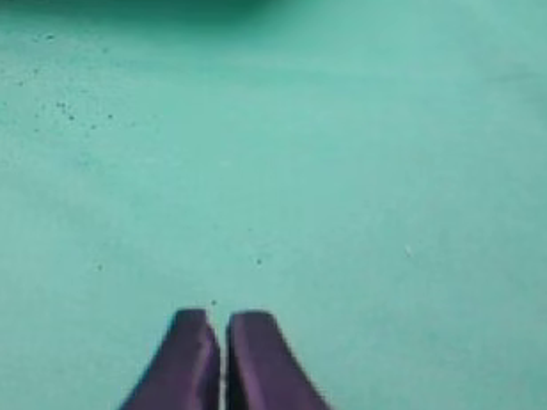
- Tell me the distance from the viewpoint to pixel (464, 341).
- 276 millimeters
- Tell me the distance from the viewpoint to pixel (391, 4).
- 420 millimeters
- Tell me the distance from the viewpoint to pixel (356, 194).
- 322 millimeters
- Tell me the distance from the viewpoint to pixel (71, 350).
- 269 millimeters
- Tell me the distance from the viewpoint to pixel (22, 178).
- 323 millimeters
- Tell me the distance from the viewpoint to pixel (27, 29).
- 396 millimeters
